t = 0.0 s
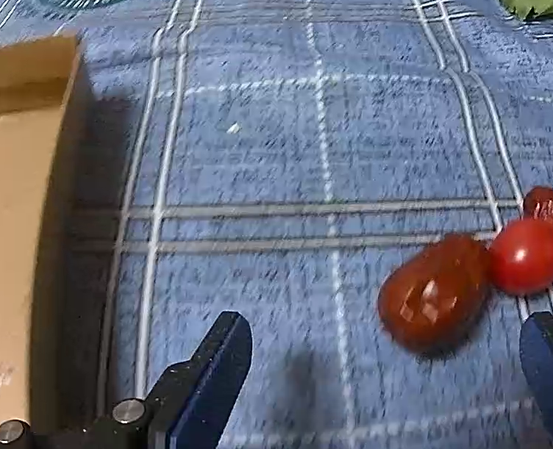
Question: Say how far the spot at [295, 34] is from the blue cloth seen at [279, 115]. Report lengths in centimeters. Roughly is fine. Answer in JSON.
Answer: {"answer_cm": 7}

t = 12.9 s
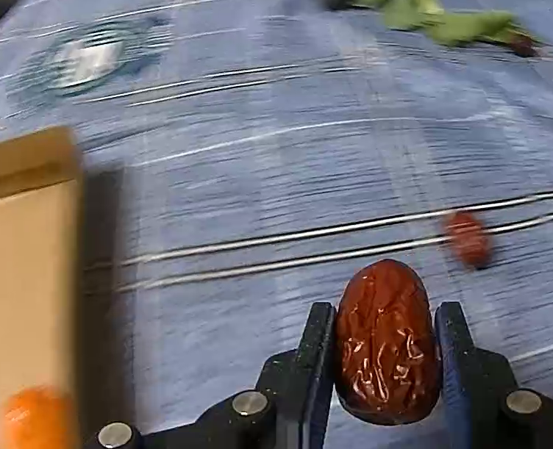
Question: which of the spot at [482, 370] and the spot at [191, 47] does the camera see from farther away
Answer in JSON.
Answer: {"answer": "spot at [191, 47]"}

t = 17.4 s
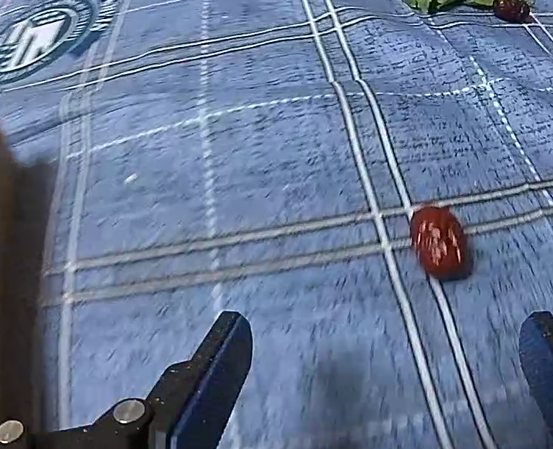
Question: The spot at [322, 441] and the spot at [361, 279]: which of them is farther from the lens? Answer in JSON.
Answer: {"answer": "spot at [361, 279]"}

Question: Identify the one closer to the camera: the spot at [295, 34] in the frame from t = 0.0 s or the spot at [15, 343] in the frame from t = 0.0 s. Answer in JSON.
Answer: {"answer": "spot at [15, 343] in the frame from t = 0.0 s"}

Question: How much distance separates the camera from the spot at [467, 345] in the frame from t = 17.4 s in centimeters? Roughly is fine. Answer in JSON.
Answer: {"answer_cm": 16}

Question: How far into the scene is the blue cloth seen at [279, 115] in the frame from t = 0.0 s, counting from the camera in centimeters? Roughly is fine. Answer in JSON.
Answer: {"answer_cm": 21}

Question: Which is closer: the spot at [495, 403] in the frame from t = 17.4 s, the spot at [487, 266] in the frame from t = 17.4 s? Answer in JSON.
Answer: {"answer": "spot at [495, 403] in the frame from t = 17.4 s"}

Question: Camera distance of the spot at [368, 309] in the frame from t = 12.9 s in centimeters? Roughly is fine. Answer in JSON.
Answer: {"answer_cm": 11}

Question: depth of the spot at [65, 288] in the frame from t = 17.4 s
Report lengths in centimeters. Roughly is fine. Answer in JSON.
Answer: {"answer_cm": 19}

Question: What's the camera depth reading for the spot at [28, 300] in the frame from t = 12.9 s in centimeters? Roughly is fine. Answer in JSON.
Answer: {"answer_cm": 22}

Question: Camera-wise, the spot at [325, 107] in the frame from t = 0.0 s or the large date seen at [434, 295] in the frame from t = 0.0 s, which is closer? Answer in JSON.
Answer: {"answer": "large date seen at [434, 295] in the frame from t = 0.0 s"}

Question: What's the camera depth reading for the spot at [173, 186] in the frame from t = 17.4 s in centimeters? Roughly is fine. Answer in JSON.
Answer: {"answer_cm": 21}

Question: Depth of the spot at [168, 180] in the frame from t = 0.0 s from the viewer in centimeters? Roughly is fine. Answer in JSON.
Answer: {"answer_cm": 19}

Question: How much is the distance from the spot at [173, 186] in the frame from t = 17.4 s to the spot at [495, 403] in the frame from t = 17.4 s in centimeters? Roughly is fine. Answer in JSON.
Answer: {"answer_cm": 17}

